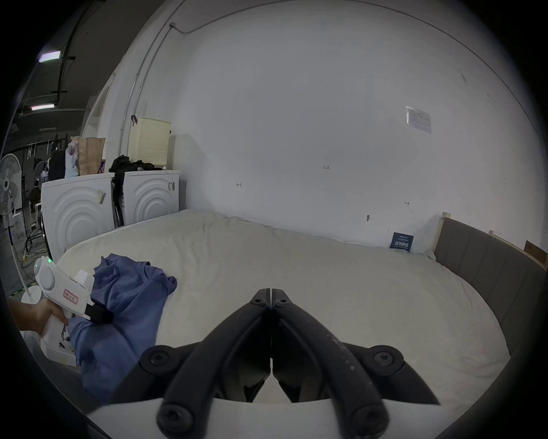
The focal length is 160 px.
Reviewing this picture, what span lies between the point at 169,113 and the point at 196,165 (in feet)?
3.006

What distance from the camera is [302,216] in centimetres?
113.4

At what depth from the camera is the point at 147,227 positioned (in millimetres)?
766

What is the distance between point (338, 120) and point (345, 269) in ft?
3.089

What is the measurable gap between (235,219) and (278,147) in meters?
0.607

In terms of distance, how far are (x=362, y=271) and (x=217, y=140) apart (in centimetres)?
140.9

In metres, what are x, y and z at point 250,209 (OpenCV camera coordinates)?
(-0.186, -0.083, 1.256)

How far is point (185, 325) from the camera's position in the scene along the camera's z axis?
0.956 feet

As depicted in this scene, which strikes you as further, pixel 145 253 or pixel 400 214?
pixel 400 214

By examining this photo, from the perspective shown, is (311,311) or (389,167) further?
(389,167)

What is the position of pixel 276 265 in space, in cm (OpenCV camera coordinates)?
(1.1, 18.0, 61.9)

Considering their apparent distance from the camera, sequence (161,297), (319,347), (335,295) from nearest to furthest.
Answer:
(319,347), (161,297), (335,295)

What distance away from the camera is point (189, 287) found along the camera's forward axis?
41.7 centimetres

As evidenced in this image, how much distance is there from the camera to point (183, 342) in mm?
244

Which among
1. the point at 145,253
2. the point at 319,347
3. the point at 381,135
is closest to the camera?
the point at 319,347

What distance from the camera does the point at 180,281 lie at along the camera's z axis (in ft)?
1.416

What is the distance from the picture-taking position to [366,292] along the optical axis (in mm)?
477

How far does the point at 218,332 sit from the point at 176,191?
155.1 cm

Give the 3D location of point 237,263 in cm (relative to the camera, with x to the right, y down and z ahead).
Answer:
(-14.0, 16.6, 59.8)

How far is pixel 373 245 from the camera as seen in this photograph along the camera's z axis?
39.45 inches

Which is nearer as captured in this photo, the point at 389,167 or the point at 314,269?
the point at 314,269

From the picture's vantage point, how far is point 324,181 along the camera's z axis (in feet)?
3.410

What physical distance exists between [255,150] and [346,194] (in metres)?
0.730
